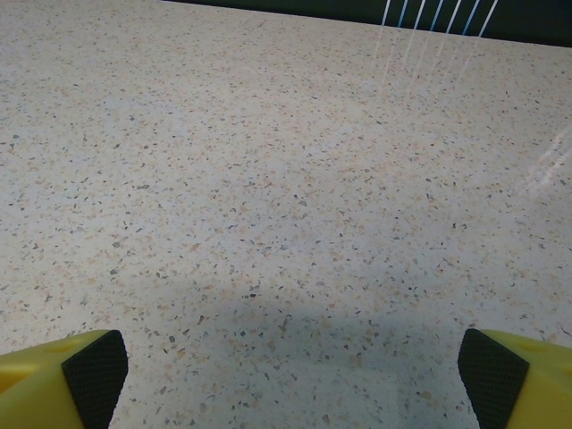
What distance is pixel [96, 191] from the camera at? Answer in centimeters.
Looks like 21.7 cm.
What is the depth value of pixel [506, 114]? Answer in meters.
About 0.296 m from the camera.
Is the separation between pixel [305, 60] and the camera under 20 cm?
no
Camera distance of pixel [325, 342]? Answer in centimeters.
Depth: 16.7 cm.
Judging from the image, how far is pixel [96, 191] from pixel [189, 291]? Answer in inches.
Roughly 3.7 in.
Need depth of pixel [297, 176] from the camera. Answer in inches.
Maybe 9.3 in.
